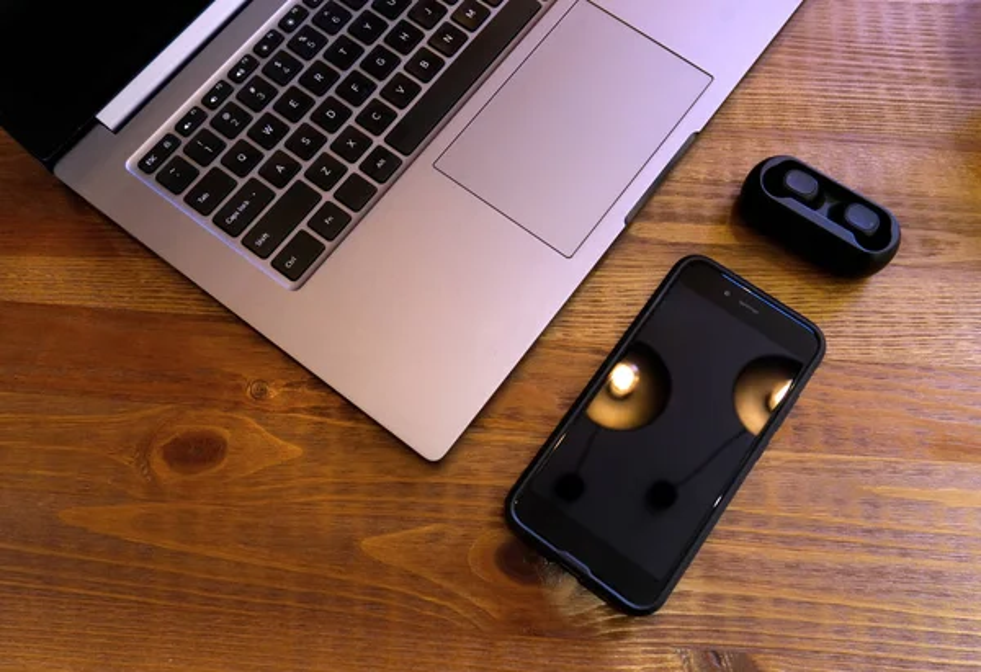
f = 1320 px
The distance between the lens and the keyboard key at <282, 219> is 0.619 meters.
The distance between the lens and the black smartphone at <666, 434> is 0.605 meters.
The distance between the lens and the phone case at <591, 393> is 0.607 meters.
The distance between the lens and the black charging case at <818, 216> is 0.620 meters.
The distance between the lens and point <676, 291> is 0.624 meters.
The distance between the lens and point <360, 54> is 0.643 meters.
